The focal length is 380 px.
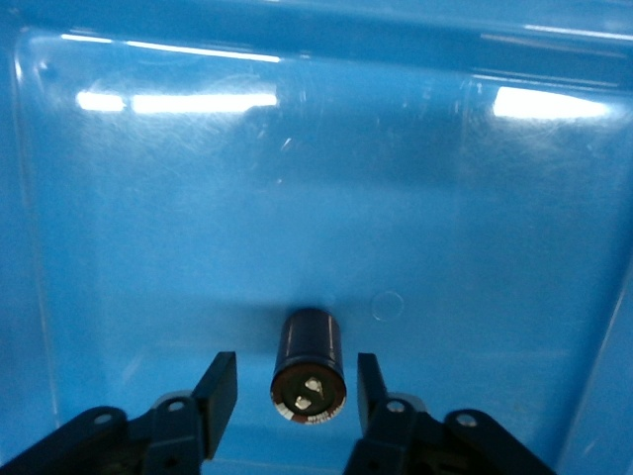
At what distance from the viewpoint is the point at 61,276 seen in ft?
0.61

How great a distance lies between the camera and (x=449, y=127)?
0.17 metres

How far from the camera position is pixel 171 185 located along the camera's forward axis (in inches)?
6.77

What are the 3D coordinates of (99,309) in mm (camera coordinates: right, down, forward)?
(-110, 34, 190)

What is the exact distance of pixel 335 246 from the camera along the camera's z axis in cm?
18.2

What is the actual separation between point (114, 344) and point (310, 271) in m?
0.11

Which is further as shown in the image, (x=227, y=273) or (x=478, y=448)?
(x=227, y=273)

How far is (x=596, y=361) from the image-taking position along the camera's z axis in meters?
0.20

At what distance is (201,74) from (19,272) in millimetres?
125

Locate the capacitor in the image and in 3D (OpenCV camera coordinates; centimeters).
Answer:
(310, 367), at (-0.4, 4.9, 14.9)

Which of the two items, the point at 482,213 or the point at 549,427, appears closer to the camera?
the point at 482,213

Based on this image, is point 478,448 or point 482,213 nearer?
point 478,448

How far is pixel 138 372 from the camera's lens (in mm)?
202

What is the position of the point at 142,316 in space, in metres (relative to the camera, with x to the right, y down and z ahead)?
(-0.089, 0.037, 0.192)

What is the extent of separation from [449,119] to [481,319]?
0.10m

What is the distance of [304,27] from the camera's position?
0.14 meters

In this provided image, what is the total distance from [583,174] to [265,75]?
0.483 ft

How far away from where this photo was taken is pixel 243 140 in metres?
0.17
